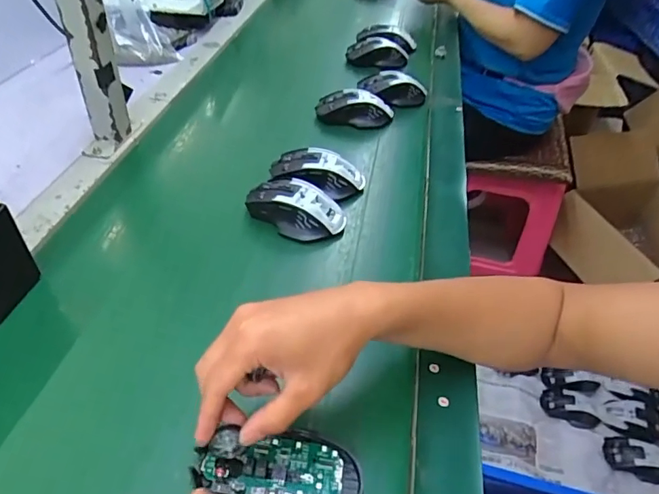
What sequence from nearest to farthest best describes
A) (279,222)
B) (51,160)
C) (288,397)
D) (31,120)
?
(288,397)
(279,222)
(51,160)
(31,120)

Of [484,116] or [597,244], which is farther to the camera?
[597,244]

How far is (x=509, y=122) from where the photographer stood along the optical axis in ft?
3.663

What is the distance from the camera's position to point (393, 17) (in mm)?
1258

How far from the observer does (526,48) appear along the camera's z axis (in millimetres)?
971

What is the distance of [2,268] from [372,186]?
0.417 m

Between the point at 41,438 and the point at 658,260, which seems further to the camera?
the point at 658,260

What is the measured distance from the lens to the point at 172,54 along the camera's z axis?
2.911 feet

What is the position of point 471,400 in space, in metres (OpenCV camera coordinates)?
(0.116, 0.127, 0.410)

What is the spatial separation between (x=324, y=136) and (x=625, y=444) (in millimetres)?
802

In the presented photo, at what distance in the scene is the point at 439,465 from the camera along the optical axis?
37.0cm

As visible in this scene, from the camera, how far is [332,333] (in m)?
0.316

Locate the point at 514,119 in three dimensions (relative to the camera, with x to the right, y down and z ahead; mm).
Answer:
(410, -284, 1112)

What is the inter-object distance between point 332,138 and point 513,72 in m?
0.544

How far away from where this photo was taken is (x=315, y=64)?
129.4 centimetres

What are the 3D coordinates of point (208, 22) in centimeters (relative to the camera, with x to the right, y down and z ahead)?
(-24.7, -45.9, 99.1)

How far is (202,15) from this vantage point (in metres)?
0.945

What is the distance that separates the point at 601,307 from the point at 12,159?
69.5cm

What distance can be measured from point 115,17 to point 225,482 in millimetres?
865

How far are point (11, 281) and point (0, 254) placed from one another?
2.8 cm

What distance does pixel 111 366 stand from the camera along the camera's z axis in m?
0.448

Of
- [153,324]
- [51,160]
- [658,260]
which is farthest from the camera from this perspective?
[658,260]

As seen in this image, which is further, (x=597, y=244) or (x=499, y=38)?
(x=597, y=244)
